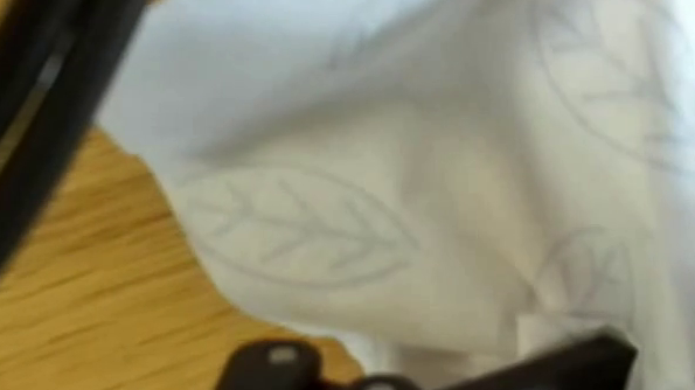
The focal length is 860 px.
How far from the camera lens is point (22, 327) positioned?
0.204 m

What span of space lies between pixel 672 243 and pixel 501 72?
40 millimetres

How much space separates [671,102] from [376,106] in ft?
0.164

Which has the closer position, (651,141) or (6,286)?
(651,141)

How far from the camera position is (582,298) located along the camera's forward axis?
13.9 cm

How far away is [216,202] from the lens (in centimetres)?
15.4

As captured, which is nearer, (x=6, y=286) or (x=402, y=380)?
(x=402, y=380)

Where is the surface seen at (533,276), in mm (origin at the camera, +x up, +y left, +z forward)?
(-14, -32, 144)

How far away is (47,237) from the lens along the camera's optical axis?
0.666 feet

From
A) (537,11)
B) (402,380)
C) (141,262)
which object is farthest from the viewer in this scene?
(141,262)

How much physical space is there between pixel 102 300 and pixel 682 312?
5.20 inches

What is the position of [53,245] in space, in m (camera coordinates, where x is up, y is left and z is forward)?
(-0.012, 0.066, 0.203)

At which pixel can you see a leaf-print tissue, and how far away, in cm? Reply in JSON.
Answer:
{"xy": [558, 111], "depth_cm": 13.9}

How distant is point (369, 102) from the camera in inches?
5.97

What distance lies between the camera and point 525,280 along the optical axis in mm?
145

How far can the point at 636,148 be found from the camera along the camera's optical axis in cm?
13.4

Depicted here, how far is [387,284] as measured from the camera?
0.490 ft

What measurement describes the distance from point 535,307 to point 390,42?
0.171ft
